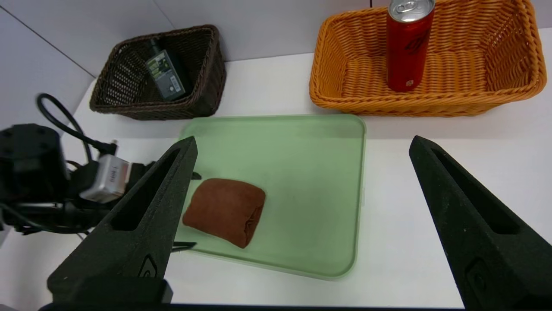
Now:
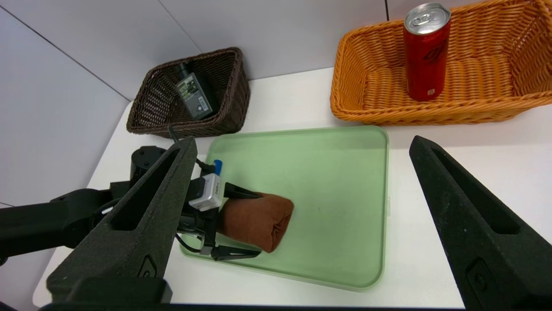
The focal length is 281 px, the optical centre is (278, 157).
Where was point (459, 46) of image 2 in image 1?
[439, 38]
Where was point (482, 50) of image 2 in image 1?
[460, 44]
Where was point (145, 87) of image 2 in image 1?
[112, 63]
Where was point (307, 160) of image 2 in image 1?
[283, 147]
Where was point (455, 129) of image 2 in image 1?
[430, 121]
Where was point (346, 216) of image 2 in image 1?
[321, 205]
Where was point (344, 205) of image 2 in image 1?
[319, 194]
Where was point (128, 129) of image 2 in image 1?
[92, 108]
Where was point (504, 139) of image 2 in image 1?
[476, 133]
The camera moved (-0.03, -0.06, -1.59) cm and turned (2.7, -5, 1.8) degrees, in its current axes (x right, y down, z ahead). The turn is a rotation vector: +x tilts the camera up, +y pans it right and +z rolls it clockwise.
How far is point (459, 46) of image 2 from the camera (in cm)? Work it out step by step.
In image 1: (439, 38)
Lens distortion: small
Corrected for the turn = (439, 38) rotated by (-2.7, 5, -1.8) degrees = (466, 42)
Parallax in x = 466 − 459 = 7 px, too small to triangulate
Depth ≈ 46.9 cm
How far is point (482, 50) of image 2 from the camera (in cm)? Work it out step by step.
In image 1: (460, 44)
Lens distortion: small
Corrected for the turn = (460, 44) rotated by (-2.7, 5, -1.8) degrees = (489, 46)
Parallax in x = 489 − 482 = 7 px, too small to triangulate
Depth ≈ 46.2 cm
